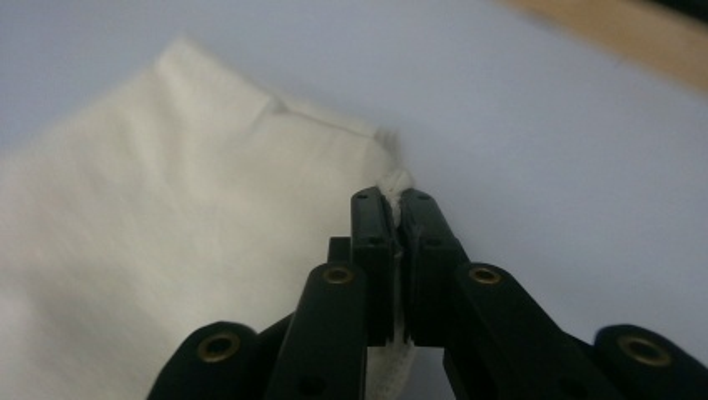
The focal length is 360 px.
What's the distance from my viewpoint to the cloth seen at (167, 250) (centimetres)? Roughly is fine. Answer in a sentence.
The depth is 11cm.
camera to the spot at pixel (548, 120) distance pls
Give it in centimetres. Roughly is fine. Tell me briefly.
Roughly 17cm from the viewpoint.
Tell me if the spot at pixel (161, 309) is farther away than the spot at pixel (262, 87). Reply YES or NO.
NO
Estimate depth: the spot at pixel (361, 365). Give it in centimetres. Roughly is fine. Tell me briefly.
About 5cm.
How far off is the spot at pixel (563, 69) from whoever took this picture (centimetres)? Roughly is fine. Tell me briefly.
18cm, roughly.
